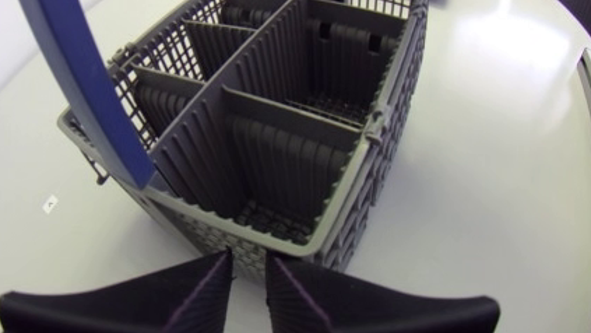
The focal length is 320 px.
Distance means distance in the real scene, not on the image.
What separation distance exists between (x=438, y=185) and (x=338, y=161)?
12.1 cm

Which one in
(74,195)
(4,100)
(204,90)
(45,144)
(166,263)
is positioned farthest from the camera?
(4,100)

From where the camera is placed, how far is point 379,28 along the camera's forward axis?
0.203 meters

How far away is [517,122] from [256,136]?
27.2 cm

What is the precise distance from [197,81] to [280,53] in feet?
0.213

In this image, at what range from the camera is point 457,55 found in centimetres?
32.3

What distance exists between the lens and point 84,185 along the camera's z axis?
252 millimetres

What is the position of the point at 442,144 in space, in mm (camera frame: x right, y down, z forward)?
(128, -19, 255)

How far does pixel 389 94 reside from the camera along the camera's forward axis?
0.141m

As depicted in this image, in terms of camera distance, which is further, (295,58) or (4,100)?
(4,100)

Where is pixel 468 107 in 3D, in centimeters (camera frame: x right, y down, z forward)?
(17.4, -5.8, 27.8)

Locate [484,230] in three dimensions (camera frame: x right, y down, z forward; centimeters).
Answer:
(14.7, 4.7, 21.0)

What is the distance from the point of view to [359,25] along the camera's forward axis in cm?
21.0

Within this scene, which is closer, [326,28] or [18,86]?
[326,28]

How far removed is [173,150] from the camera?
5.81 inches

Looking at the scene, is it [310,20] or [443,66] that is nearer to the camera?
[310,20]

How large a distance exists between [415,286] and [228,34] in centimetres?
21.2

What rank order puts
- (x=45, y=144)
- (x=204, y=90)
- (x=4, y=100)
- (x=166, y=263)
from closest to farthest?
1. (x=204, y=90)
2. (x=166, y=263)
3. (x=45, y=144)
4. (x=4, y=100)

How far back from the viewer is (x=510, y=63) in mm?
318

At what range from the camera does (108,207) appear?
0.237 metres

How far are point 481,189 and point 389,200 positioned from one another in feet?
0.277

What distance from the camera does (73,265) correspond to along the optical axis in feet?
0.679

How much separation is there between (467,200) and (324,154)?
0.143m
